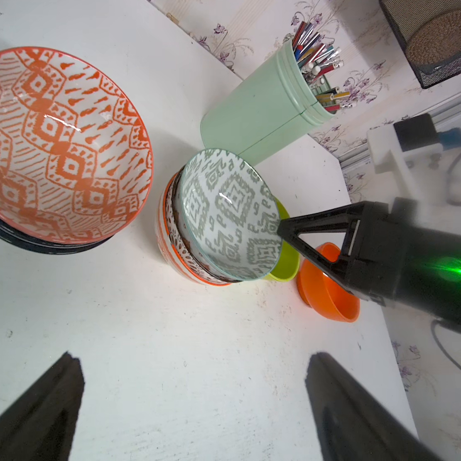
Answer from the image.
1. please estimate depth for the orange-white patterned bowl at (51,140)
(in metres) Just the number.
0.209
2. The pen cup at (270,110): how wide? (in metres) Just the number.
0.095
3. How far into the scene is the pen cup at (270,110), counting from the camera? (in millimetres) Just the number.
336
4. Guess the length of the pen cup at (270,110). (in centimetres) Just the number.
15.2
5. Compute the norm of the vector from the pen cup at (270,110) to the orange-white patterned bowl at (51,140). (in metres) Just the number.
0.242
